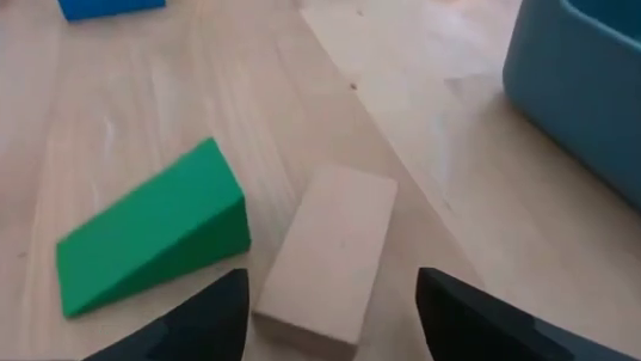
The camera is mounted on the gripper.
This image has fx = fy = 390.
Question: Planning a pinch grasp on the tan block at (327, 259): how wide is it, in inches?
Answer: 1.1

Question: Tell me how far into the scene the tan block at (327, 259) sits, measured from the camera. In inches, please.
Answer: 4.4

